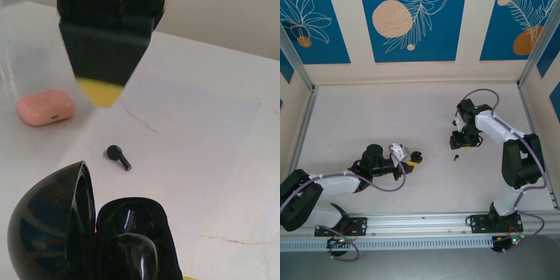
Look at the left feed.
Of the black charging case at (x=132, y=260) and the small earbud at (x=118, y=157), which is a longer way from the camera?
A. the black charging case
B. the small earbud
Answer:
B
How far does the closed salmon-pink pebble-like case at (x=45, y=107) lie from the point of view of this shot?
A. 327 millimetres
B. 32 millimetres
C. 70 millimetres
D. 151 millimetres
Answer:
A
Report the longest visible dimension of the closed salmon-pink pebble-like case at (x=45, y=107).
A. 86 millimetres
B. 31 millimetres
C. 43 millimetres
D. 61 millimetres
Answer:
D
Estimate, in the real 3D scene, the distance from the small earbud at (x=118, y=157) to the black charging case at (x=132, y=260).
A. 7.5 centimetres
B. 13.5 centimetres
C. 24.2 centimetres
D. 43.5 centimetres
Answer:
C
